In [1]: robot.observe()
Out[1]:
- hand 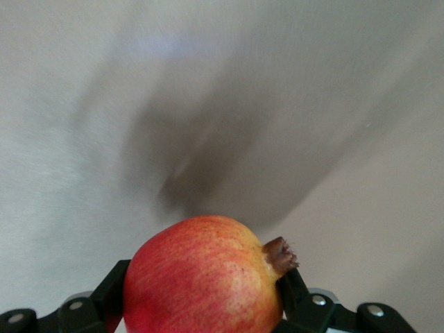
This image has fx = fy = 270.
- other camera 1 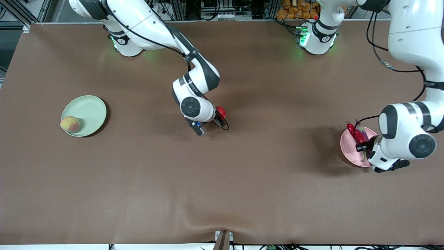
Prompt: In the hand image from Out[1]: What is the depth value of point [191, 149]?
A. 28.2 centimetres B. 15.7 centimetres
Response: B

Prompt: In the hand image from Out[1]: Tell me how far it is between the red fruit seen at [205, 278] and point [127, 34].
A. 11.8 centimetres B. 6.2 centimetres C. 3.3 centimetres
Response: A

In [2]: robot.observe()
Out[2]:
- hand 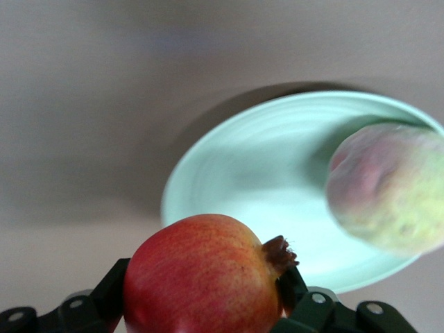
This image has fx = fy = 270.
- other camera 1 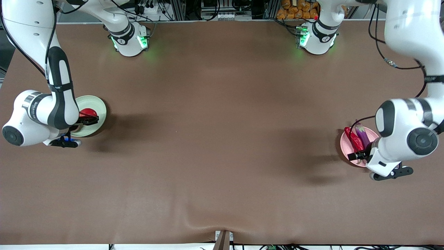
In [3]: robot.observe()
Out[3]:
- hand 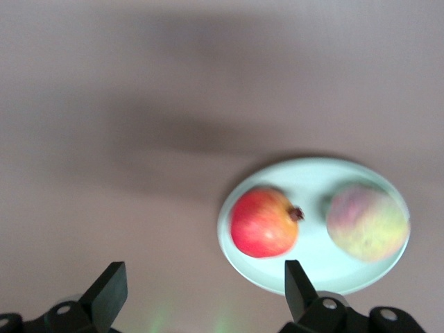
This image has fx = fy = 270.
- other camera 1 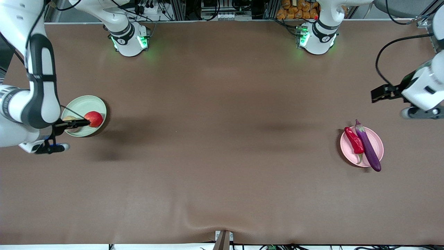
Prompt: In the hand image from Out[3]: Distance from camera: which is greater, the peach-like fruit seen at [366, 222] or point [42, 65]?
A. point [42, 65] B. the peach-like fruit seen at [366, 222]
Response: A

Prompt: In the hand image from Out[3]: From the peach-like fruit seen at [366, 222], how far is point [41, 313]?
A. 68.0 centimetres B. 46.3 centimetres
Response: A

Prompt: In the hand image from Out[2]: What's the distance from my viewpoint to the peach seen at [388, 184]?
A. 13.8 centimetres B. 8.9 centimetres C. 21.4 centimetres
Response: A

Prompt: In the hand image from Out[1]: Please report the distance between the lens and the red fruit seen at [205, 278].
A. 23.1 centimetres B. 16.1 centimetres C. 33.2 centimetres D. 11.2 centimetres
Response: D

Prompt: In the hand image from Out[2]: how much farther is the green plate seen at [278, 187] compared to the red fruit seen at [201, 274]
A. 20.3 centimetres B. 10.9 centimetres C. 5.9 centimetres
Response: B

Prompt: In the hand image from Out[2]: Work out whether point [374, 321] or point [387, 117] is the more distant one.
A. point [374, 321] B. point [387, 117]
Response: B

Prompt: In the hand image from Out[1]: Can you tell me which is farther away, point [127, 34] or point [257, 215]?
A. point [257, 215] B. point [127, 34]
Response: A

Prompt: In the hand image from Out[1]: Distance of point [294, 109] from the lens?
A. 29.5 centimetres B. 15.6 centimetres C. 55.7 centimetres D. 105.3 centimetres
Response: B

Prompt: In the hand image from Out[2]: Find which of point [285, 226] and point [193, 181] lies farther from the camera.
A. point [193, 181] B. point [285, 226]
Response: B

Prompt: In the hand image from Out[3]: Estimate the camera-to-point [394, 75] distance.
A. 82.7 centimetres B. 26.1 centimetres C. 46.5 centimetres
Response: B

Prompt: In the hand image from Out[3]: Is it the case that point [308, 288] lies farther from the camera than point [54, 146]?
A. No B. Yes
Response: A

